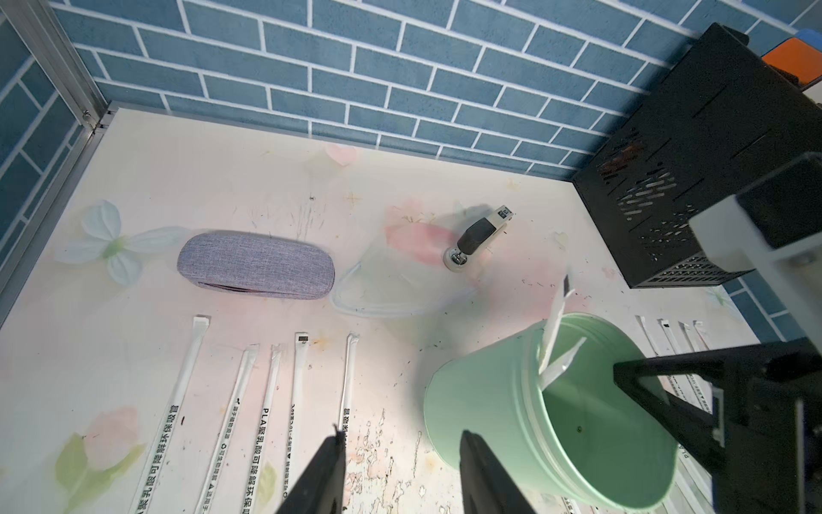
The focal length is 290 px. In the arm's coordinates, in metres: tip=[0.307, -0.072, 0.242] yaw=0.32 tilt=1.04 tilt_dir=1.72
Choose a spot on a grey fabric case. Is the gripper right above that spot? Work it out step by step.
Grey fabric case: at (241, 263)
Where the gripper would land: (336, 455)
Error right in the image ≈ -0.124 m
Error up in the image ≈ 0.166 m
Image right, in the arm's axes = (cos(yaw), sin(yaw)) = (cos(0.32), sin(0.32)) = (0.949, 0.315)
Image up, in the arm's axes = (-sin(yaw), cos(yaw)) = (-0.315, 0.949)
Move = error right × image right + error up × image up = -0.124 × (0.949, 0.315) + 0.166 × (-0.315, 0.949) = (-0.170, 0.118) m
Goal = tip + move = (0.307, -0.072) + (-0.170, 0.118) = (0.137, 0.046) m
Distance to move = √((-0.170)² + 0.118²) = 0.207 m
Lined up (within 0.02 m)? 0.207 ≥ 0.02, so no
